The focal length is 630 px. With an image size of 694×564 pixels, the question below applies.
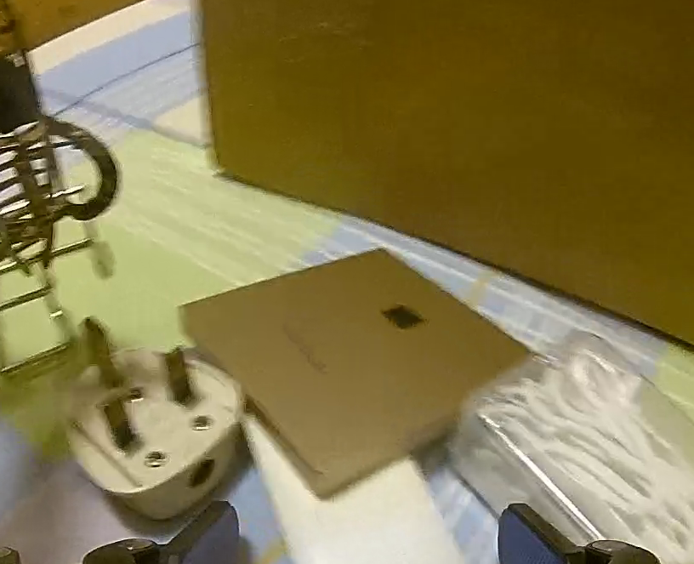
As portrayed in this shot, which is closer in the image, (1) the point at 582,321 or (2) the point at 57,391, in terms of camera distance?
(2) the point at 57,391

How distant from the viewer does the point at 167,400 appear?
17.1cm

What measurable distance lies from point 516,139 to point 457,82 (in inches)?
1.13

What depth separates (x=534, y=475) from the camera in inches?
5.82

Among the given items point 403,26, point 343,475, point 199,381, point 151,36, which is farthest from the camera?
point 151,36

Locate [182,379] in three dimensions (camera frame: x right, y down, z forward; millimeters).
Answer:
(-46, 26, 171)

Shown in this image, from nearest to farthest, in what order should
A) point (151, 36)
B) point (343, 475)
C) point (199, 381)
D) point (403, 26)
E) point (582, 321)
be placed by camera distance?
point (343, 475) → point (199, 381) → point (403, 26) → point (582, 321) → point (151, 36)

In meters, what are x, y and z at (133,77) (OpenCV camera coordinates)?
(-0.143, -0.141, 0.401)

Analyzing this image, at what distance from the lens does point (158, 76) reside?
1.311 feet

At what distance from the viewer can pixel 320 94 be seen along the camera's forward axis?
245mm

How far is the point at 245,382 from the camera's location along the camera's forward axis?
0.180 metres

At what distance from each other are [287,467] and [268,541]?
21mm

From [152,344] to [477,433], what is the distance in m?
0.118

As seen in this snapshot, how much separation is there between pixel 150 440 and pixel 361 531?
0.199 feet

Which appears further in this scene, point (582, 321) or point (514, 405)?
point (582, 321)

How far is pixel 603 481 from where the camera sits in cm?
14.3

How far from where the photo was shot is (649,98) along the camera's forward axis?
178 mm

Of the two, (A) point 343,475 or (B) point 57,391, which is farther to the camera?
(B) point 57,391

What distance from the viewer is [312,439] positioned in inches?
6.50

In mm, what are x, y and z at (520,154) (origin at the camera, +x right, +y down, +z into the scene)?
(60, -46, 216)

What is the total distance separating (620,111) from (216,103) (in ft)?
0.565

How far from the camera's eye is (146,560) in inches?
3.56

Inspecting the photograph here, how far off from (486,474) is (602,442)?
0.033 metres
